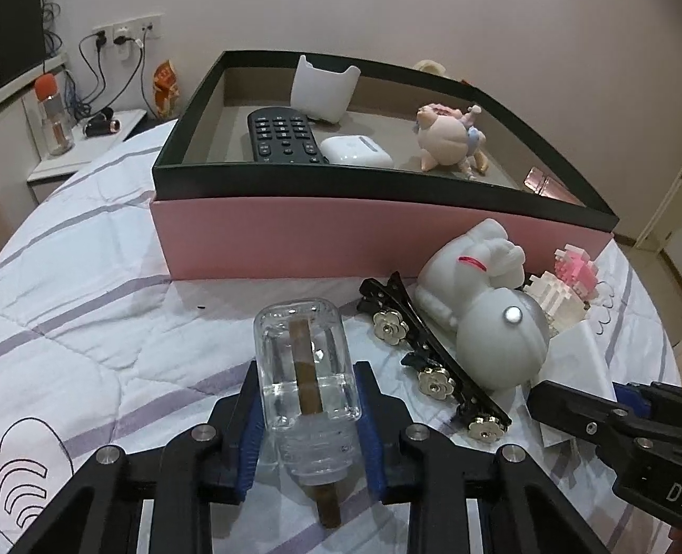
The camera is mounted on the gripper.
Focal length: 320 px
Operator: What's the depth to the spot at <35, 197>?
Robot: 61.4 cm
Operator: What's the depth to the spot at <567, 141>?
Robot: 123.0 cm
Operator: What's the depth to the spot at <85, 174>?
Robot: 17.9 cm
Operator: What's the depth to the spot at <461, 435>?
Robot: 11.5 cm
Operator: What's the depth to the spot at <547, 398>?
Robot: 11.1 cm
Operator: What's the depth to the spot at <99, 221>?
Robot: 14.7 cm
